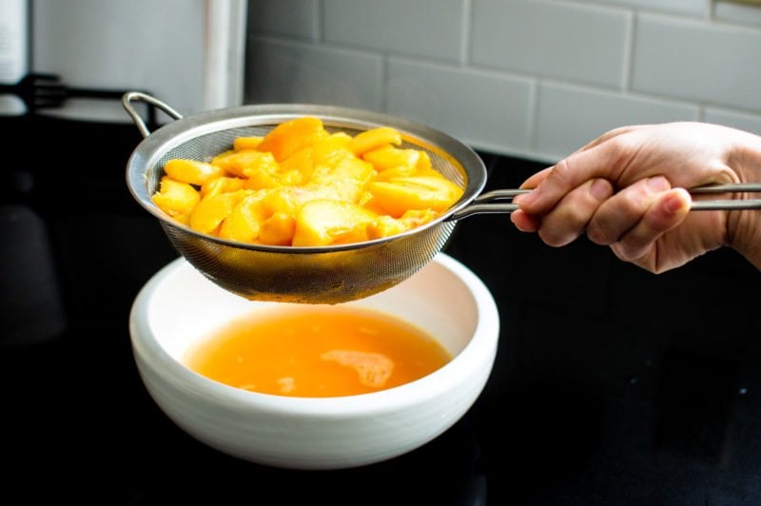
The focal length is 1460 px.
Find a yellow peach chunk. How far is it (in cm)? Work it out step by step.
Pixel: (414, 194)
Endpoints: (368, 190), (461, 192)
Span in the image = sqrt((461 - 368)^2 + (192 - 190)^2) = 93 px
True span: about 5.4 cm
Depth = focal length * true span / span in the image = 1460 * 5.4 / 93 = 84.8 cm
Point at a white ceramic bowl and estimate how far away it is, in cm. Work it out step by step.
Pixel: (315, 418)
Endpoints: (141, 376), (489, 370)
Span in the image = sqrt((489 - 141)^2 + (376 - 370)^2) = 348 px
True span: about 19.7 cm
Depth = focal length * true span / span in the image = 1460 * 19.7 / 348 = 82.6 cm
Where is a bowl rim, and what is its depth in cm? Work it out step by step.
Pixel: (326, 403)
Endpoints: (135, 358), (495, 355)
Span in the image = sqrt((495 - 135)^2 + (358 - 355)^2) = 360 px
True span: about 20.5 cm
Depth = focal length * true span / span in the image = 1460 * 20.5 / 360 = 83.1 cm
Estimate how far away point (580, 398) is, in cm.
92.7
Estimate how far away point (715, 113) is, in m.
1.194
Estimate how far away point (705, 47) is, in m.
1.172
